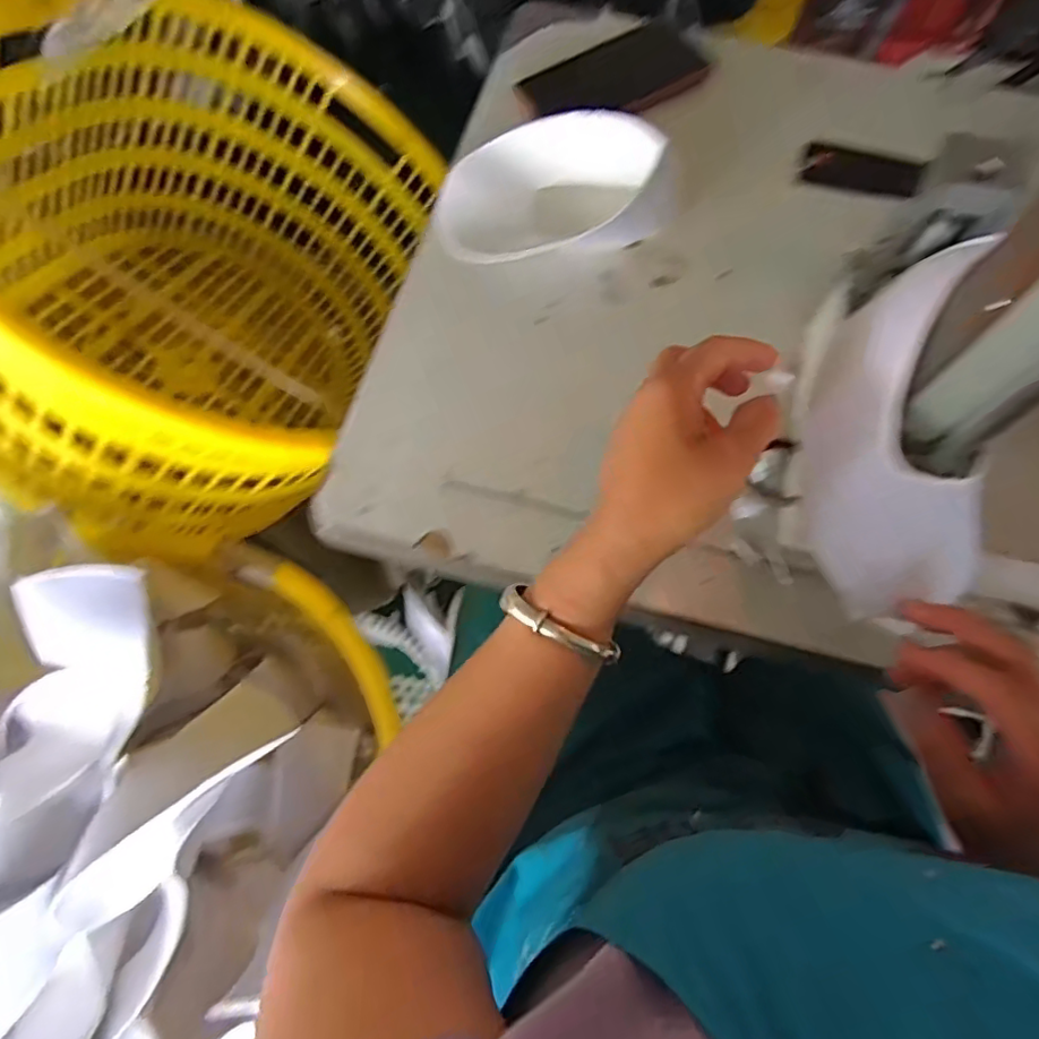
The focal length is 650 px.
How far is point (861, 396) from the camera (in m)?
0.311
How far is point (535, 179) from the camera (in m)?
0.458
